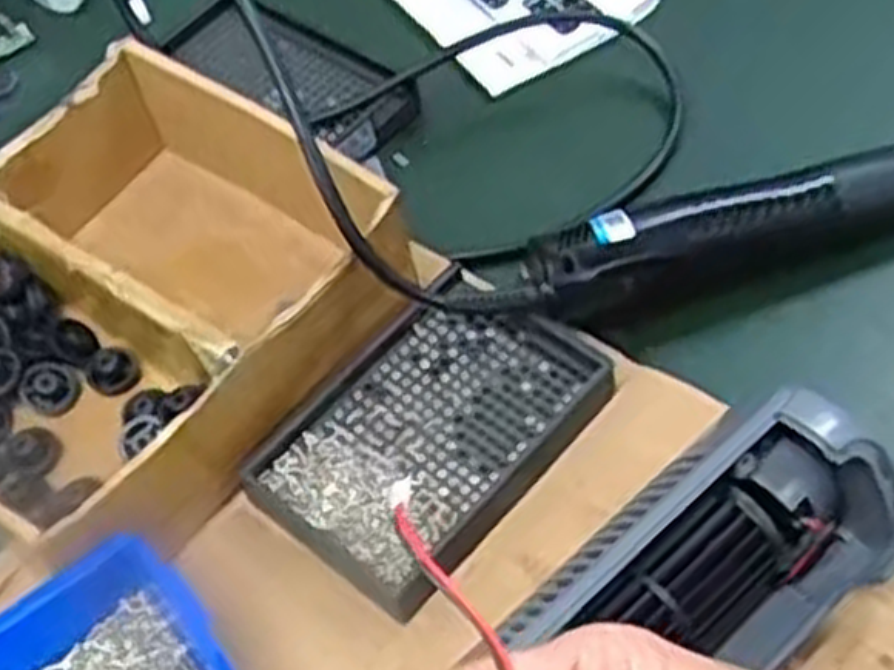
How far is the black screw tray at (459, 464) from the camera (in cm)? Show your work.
Opposite edges: (547, 320), (323, 561)
Actual span: about 13.6 cm
Apparent span = sqrt((547 - 323)^2 + (561 - 320)^2) = 329 px
Focal length: about 1200 px
Depth = focal length * actual span / apparent span = 1200 * 13.6 / 329 = 49.6 cm
